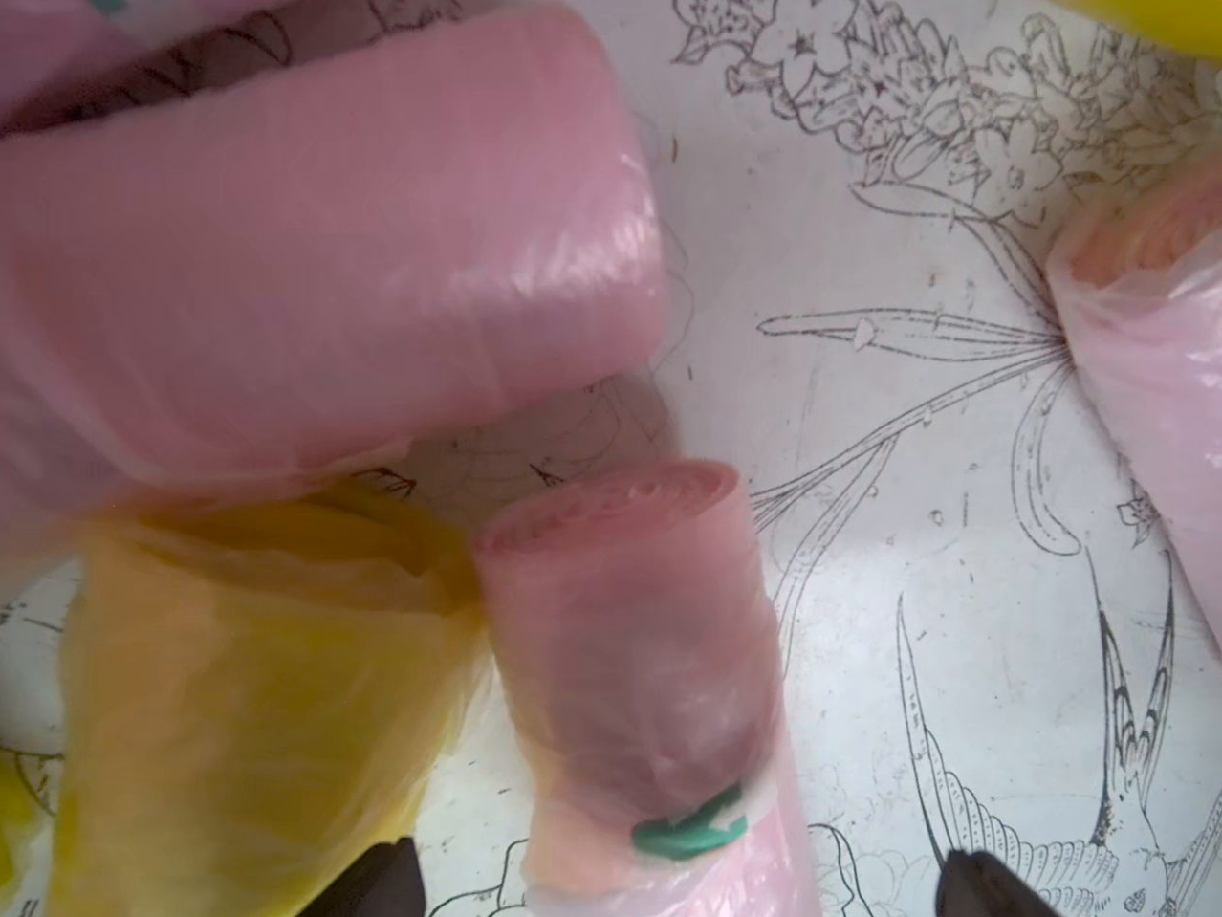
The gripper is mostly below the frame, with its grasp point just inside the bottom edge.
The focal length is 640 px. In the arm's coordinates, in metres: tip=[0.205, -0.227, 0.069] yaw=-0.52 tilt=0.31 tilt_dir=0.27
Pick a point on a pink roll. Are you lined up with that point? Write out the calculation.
Pink roll: at (650, 714)
Spot straight below the gripper: (669, 825)
Offset right in the image ~ -0.003 m
Offset up in the image ~ 0.019 m
Image right, in the arm's axes = (cos(yaw), sin(yaw)) = (cos(-0.52), sin(-0.52)) = (0.868, -0.497)
Image up, in the arm's axes = (-sin(yaw), cos(yaw)) = (0.497, 0.868)
Move = offset right * image right + offset up * image up = -0.003 * (0.868, -0.497) + 0.019 * (0.497, 0.868) = (0.007, 0.018) m
Goal = tip + move = (0.205, -0.227) + (0.007, 0.018) = (0.212, -0.209) m
Length of the move = sqrt(0.007**2 + 0.018**2) = 0.019 m
Lined up (within 0.02 m)? 0.019 < 0.02, so yes
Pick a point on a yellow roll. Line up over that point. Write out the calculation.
Yellow roll: at (245, 714)
Spot straight below the gripper: (669, 825)
Offset right in the image ~ -0.058 m
Offset up in the image ~ 0.028 m
Image right, in the arm's axes = (cos(yaw), sin(yaw)) = (cos(-0.52), sin(-0.52)) = (0.868, -0.497)
Image up, in the arm's axes = (-sin(yaw), cos(yaw)) = (0.497, 0.868)
Move = offset right * image right + offset up * image up = -0.058 * (0.868, -0.497) + 0.028 * (0.497, 0.868) = (-0.036, 0.053) m
Goal = tip + move = (0.205, -0.227) + (-0.036, 0.053) = (0.169, -0.174) m
Length of the move = sqrt((-0.036)**2 + 0.053**2) = 0.064 m
Already lined up (within 0.02 m)? 0.064 >= 0.02, so no
